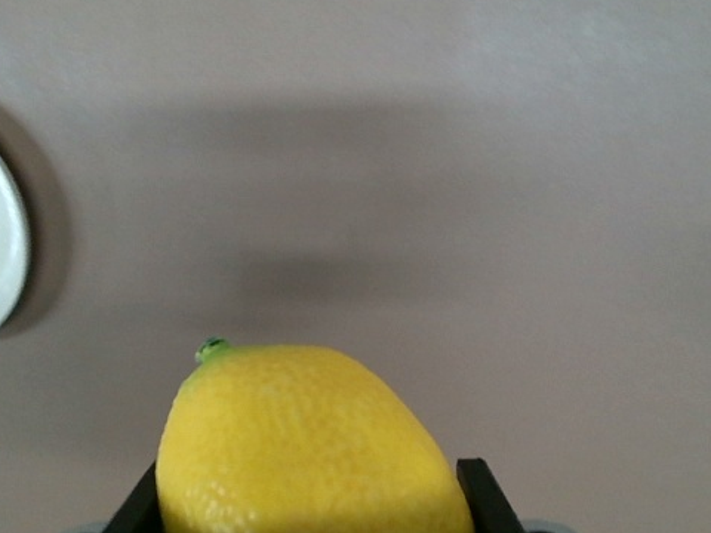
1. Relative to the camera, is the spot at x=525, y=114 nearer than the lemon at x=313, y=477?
no
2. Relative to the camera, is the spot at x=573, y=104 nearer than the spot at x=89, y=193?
yes
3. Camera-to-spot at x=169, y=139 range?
38.4 centimeters
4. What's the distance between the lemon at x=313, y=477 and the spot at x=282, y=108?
29.3 centimeters
